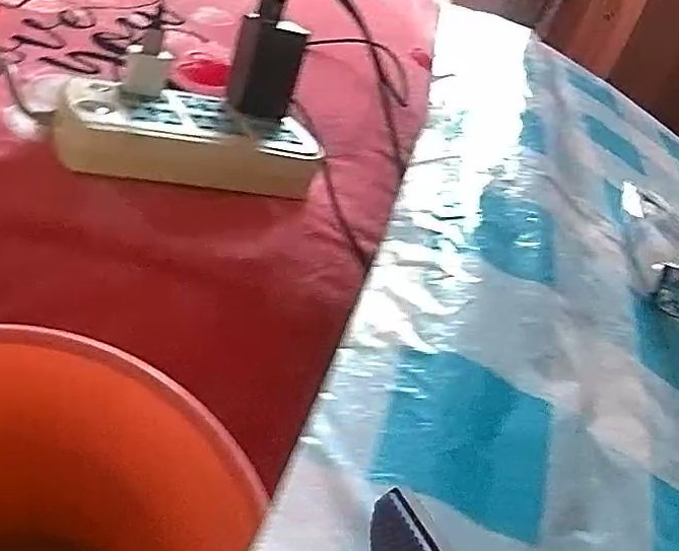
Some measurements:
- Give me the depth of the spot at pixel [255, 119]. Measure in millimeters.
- 414 millimeters
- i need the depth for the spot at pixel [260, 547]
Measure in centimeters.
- 13.2 centimeters
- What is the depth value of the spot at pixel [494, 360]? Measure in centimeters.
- 20.3 centimeters
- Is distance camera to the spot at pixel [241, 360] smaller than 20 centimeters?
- Nope
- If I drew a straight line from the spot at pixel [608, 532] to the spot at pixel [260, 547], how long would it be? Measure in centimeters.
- 11.6 centimeters
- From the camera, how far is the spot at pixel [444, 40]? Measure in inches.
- 19.4 inches
